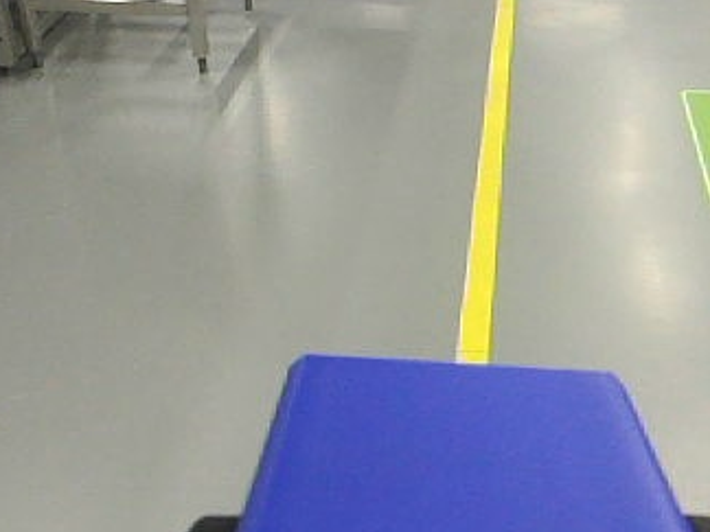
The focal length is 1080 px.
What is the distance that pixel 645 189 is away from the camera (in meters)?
2.356

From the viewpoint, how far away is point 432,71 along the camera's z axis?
9.873ft

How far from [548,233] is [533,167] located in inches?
12.56

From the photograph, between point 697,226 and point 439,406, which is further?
point 697,226

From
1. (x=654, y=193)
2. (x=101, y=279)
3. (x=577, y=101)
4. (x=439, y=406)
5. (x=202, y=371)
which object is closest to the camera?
(x=439, y=406)

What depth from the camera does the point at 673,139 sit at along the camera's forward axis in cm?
258.0

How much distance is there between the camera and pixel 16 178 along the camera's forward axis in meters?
2.504

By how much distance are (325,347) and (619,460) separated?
1759 mm

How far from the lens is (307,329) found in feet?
6.299

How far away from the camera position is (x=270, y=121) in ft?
8.989

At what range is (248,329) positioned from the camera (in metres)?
1.928

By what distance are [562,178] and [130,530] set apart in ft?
4.312

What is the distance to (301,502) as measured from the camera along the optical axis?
106 mm

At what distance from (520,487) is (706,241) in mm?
2152

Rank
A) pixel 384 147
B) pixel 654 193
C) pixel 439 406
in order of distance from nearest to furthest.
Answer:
pixel 439 406 < pixel 654 193 < pixel 384 147

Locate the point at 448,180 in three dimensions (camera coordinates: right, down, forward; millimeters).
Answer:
(207, -190, 2418)

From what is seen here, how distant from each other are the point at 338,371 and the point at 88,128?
2.693 metres

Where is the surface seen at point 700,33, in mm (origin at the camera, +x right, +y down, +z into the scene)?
(1036, -700, 3226)

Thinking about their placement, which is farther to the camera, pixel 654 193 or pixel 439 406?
pixel 654 193

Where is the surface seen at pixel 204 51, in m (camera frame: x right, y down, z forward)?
(-0.401, -0.579, 3.040)

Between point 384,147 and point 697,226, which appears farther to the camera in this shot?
point 384,147

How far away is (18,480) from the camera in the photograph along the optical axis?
5.289ft

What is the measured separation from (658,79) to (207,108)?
120.2 cm
